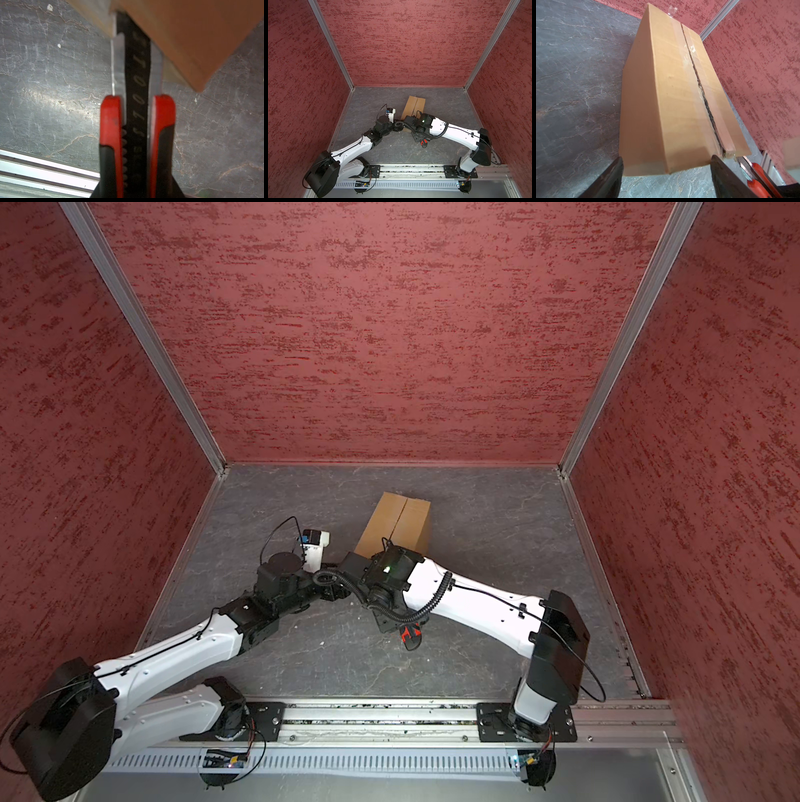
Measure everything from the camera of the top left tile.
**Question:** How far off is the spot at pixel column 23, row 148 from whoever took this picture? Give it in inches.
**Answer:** 8.9 inches

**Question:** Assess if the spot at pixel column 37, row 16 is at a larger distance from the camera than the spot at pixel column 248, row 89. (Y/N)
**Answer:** N

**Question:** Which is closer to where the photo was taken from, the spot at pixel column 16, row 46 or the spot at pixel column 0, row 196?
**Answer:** The spot at pixel column 16, row 46

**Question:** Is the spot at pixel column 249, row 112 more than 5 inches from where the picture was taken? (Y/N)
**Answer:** Y

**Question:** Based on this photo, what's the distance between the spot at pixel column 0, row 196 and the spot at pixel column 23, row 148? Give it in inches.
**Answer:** 4.0 inches

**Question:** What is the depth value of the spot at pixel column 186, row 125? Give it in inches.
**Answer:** 10.1 inches

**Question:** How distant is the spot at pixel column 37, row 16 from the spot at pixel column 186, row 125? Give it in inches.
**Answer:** 11.1 inches

